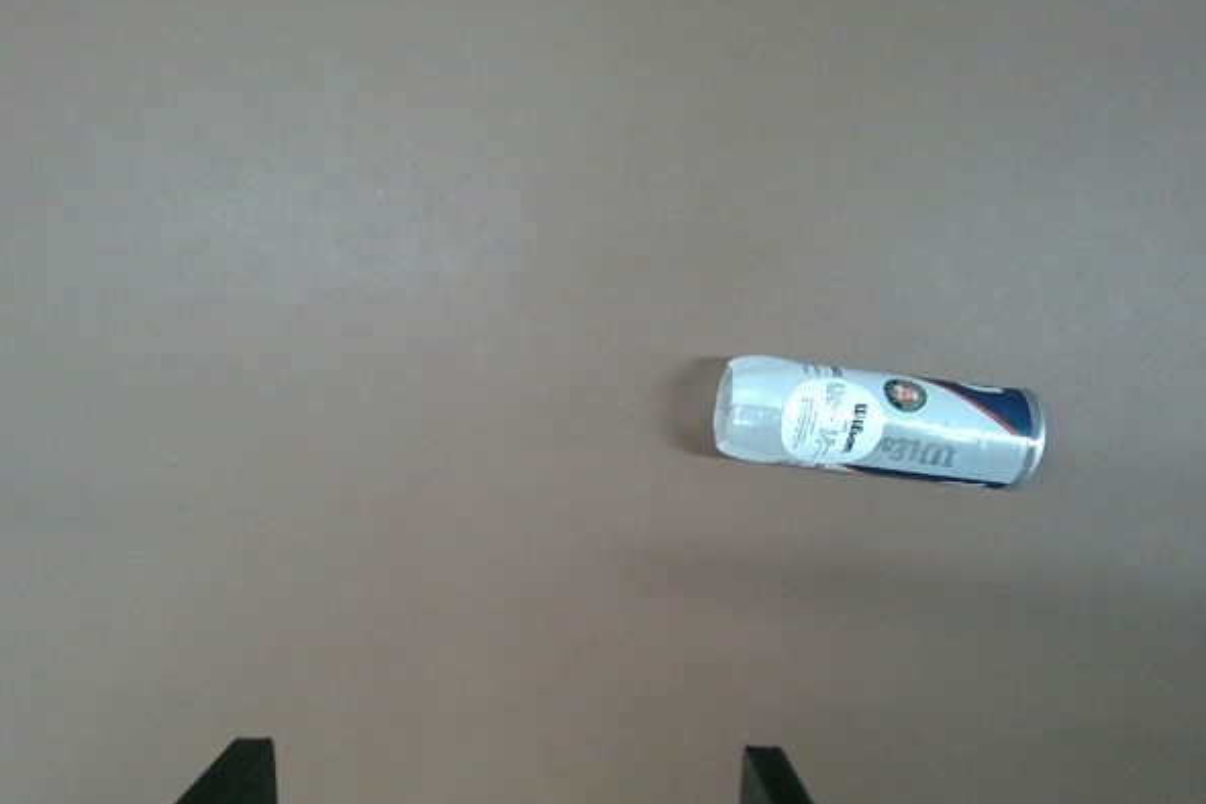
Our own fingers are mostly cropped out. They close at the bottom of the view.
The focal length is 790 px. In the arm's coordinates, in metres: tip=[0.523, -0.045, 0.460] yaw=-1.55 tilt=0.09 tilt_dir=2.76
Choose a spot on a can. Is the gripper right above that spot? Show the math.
Can: pixel (794, 413)
Spot straight below the gripper: (566, 473)
Error right in the picture ≈ 0.158 m
Error up in the picture ≈ 0.049 m
Picture right, in the arm's axes = (cos(yaw), sin(yaw)) = (cos(-1.55), sin(-1.55)) = (0.021, -1.000)
Picture up, in the arm's axes = (-sin(yaw), cos(yaw)) = (1.000, 0.021)
Move = error right × picture right + error up × picture up = 0.158 × (0.021, -1.000) + 0.049 × (1.000, 0.021) = (0.052, -0.157) m
Target = tip + move = (0.523, -0.045) + (0.052, -0.157) = (0.575, -0.202) m
Distance to move = √(0.052² + (-0.157)²) = 0.165 m
Lined up (within 0.02 m)? 0.165 ≥ 0.02, so no
